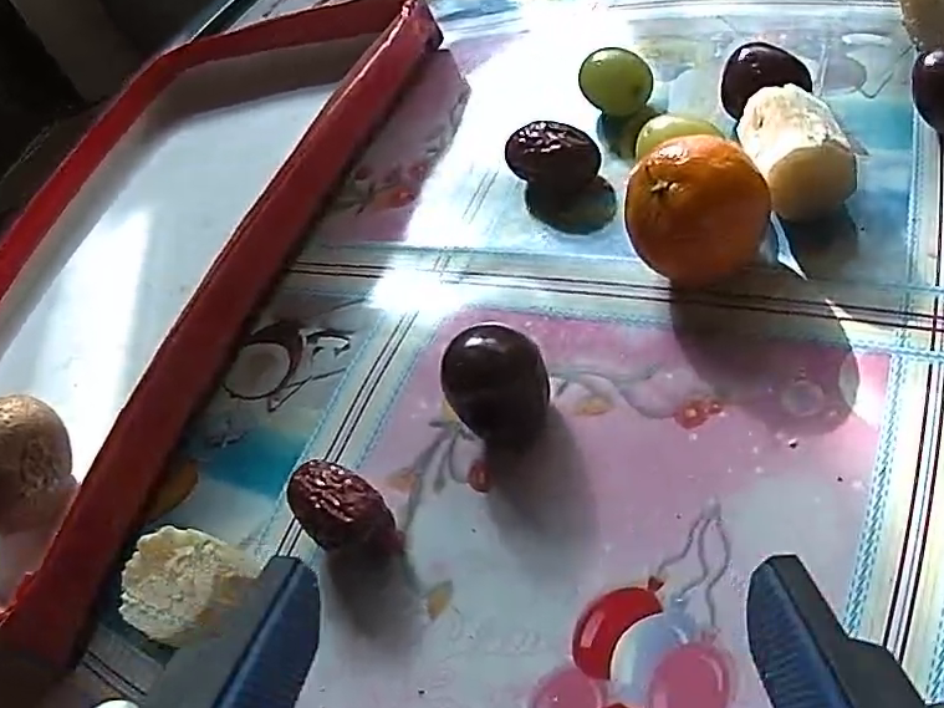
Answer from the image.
In which horizontal direction must the tangerine seen at 700,204 be translated to be centred in the frame?
Left
Does the tangerine seen at 700,204 span more than 20 millimetres in width?
Yes
